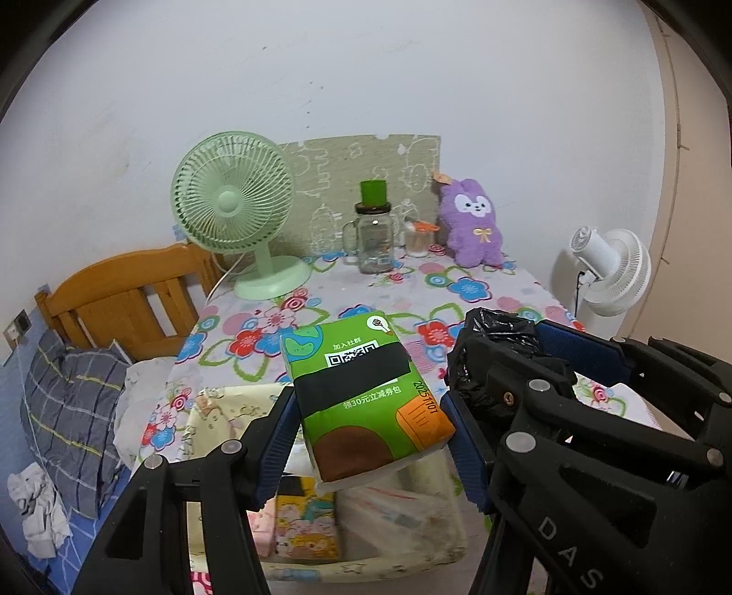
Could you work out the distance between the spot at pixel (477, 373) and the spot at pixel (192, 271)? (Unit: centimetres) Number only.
72.1
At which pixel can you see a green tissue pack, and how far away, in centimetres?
(366, 393), 10.4cm
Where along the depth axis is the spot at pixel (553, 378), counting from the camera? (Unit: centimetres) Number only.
7.4
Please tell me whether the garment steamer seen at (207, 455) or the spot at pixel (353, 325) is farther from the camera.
Not in frame.
